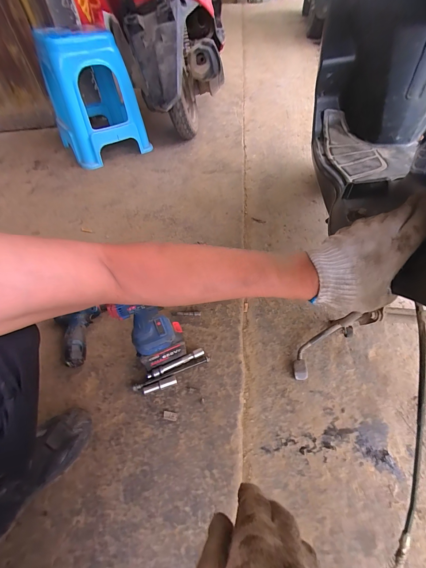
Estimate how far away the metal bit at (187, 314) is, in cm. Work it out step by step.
Endpoints: (176, 314), (201, 313)
True size ≈ 7.0 cm
Size in the image = sqrt((201 - 176)^2 + (314 - 313)^2) = 25 px
Focal length ≈ 250 px
Depth = focal length * true size / size in the image = 250 * 7.0 / 25 = 70.0 cm
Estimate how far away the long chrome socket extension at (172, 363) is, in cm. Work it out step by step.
Endpoints: (147, 377), (204, 350)
True size ≈ 15.7 cm
Size in the image = sqrt((204 - 147)^2 + (377 - 350)^2) = 63 px
Depth = focal length * true size / size in the image = 250 * 15.7 / 63 = 62.3 cm
